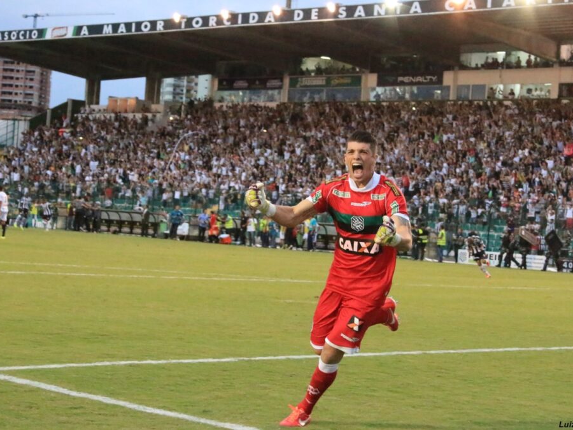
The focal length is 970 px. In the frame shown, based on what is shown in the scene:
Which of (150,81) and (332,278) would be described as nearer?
(332,278)

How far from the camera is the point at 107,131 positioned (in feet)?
205

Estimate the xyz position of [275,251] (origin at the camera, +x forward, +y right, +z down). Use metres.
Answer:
(39.41, -0.43, 1.47)

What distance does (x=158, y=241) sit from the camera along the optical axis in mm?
41768

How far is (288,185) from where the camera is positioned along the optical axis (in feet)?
156

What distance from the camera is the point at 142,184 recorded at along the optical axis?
51.2 meters

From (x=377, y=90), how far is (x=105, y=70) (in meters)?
23.2

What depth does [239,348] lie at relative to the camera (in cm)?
986

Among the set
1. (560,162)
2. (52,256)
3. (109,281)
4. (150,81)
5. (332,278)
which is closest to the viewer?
(332,278)

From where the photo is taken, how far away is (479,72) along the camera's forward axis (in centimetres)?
5368

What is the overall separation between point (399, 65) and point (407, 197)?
16.4m

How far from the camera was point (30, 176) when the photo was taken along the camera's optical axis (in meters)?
58.6

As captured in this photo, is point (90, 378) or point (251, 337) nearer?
point (90, 378)

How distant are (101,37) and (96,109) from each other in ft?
28.5

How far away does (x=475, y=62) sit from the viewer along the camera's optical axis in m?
54.2

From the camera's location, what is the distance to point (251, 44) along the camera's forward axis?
59414mm

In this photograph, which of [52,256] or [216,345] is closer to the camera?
[216,345]

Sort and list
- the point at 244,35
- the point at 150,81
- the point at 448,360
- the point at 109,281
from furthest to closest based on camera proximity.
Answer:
the point at 150,81 > the point at 244,35 > the point at 109,281 > the point at 448,360

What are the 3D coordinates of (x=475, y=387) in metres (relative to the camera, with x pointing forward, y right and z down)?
(8.19, 1.59, 1.46)

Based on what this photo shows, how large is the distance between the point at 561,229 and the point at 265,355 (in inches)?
1133

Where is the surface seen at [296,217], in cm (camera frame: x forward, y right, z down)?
(716, 7, 2)

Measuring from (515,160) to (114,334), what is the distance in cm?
3480

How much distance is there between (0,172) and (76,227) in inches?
510
